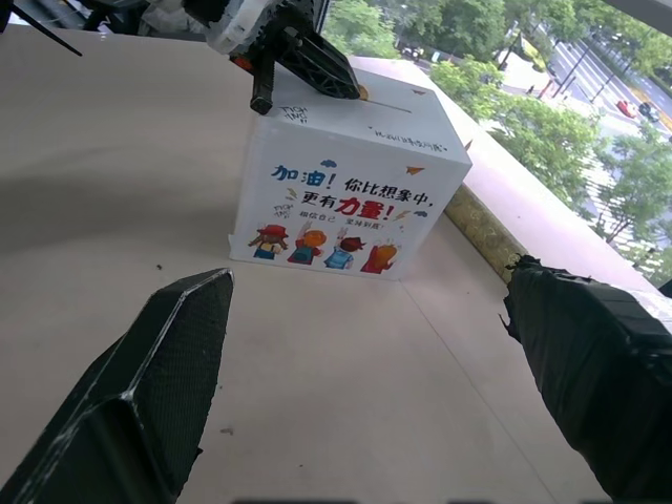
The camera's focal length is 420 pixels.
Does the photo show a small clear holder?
nope

Where in the image do you see the white box, and how far from the camera (in millimetres)?
x=348, y=201, 357 mm

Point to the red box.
I can't spot any red box.

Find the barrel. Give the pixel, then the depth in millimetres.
This photo doesn't show any barrel.

